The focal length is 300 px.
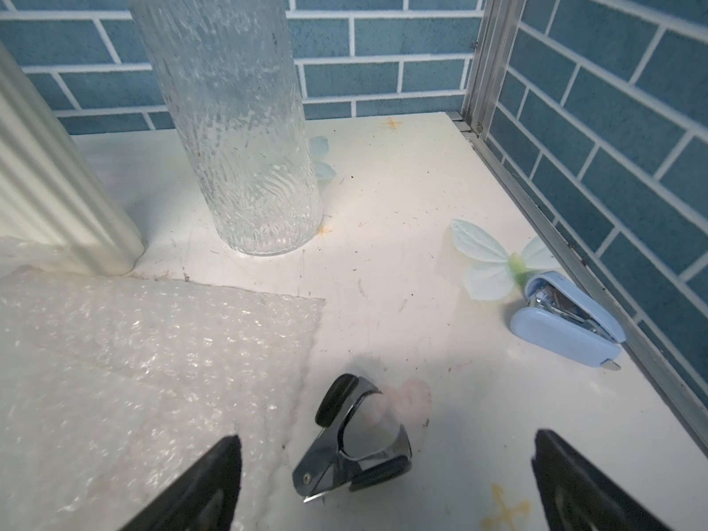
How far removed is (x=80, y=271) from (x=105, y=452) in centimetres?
11.3

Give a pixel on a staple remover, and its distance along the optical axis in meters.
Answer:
[330,459], 0.141 meters

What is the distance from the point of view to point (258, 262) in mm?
238

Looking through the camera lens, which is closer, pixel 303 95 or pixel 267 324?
pixel 267 324

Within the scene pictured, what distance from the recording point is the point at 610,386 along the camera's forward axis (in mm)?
170

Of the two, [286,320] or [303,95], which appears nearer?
[286,320]

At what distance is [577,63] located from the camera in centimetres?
28.4

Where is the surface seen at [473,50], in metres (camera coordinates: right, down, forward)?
(0.162, -0.269, 0.396)

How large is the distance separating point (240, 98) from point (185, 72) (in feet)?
0.085

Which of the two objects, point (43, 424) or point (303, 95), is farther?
point (303, 95)

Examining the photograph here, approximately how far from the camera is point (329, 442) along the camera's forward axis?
14.4 cm

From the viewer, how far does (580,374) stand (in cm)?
17.5

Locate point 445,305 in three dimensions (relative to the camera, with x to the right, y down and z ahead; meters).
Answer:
(0.067, 0.028, 0.210)

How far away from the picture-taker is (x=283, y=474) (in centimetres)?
14.8

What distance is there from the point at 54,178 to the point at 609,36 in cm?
41.9

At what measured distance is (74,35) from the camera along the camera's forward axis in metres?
0.329

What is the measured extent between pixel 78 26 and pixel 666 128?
1.757 ft

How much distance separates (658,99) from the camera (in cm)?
21.7
